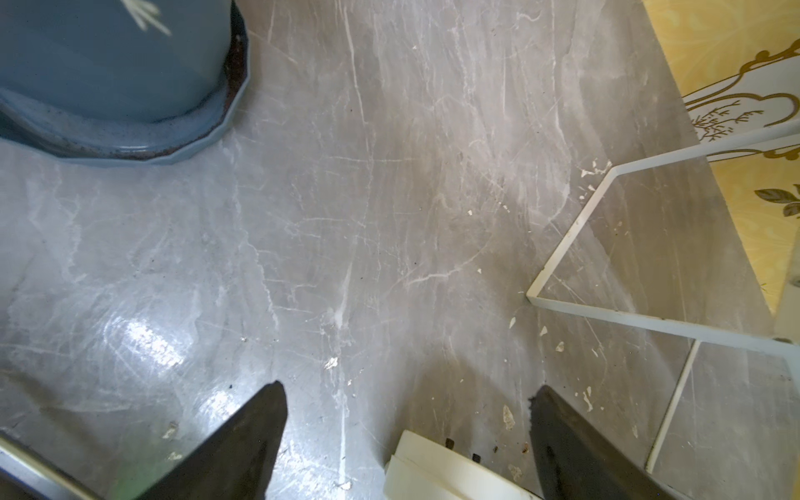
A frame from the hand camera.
**Question:** Sideways adjustment for the blue pot at <109, 78>? Tell me briefly.
**Answer:** Roughly 0.122m left.

**Question:** In the gripper frame, how far must I translate up or down so I'm aligned with the blue pot at <109, 78>? Tell me briefly.
**Answer:** About 0.093m up.

**Question:** Need depth of the blue pot at <109, 78> from the camera. Tell me briefly.
**Answer:** The camera is 0.116m from the blue pot at <109, 78>.

